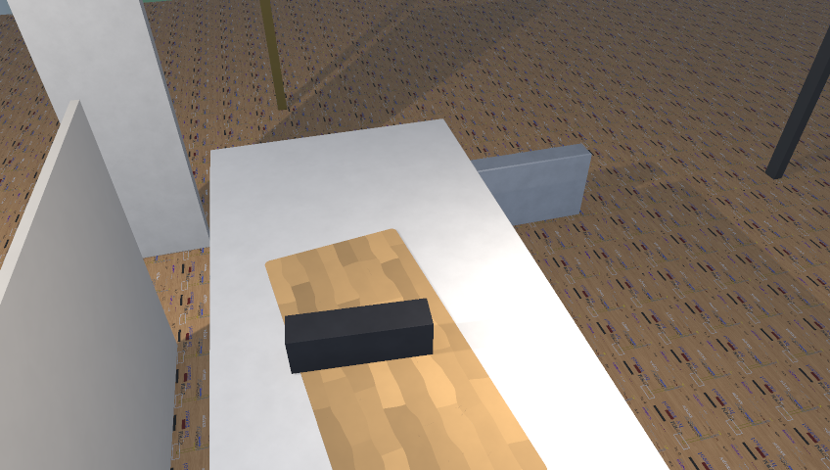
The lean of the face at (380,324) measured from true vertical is 90 degrees.
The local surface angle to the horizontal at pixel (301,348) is 90 degrees.
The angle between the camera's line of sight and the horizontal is 39 degrees.
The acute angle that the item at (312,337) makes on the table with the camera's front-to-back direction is 81 degrees.
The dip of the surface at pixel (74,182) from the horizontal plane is 90 degrees.
